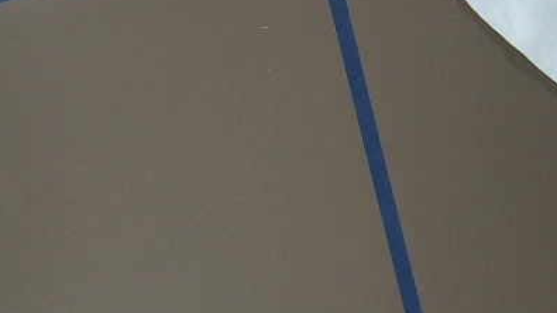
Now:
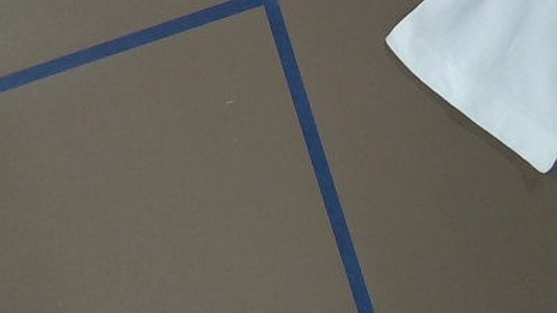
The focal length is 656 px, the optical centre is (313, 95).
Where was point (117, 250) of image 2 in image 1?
[132, 182]
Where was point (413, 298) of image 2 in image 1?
[454, 253]
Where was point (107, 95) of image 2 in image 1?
[130, 11]
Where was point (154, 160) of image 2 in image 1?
[178, 86]
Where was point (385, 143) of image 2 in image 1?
[435, 83]
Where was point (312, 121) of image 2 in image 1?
[356, 55]
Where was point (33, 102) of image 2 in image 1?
[46, 13]
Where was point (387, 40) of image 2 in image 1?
out of view
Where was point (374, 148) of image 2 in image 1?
[422, 89]
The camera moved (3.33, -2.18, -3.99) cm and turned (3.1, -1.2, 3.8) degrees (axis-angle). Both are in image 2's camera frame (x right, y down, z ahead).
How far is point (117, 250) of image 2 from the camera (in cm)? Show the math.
Match in image 1: (132, 182)
Lens distortion: small
Corrected for the turn = (132, 182) rotated by (-3.1, 1.2, -3.8) degrees = (152, 229)
Shift in x = 152 - 117 = 35 px
Pixels from centre = 152 - 313 = -161 px
Depth = (focal length × move right - pixels from centre × move ahead) / shift = (656 × 3.33 - (-161) × (-3.99)) / 35 = (2184.48 - 642.39) / 35 = 1542.09 / 35 = 44.1 cm
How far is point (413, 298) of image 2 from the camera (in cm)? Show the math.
Match in image 1: (454, 253)
Lens distortion: small
Corrected for the turn = (454, 253) rotated by (-3.1, 1.2, -3.8) degrees = (482, 282)
Shift in x = 482 - 413 = 69 px
Pixels from centre = 482 - 313 = 169 px
Depth = (focal length × move right - pixels from centre × move ahead) / shift = (656 × 3.33 - 169 × (-3.99)) / 69 = (2184.48 - (-674.31)) / 69 = 2858.79 / 69 = 41.4 cm
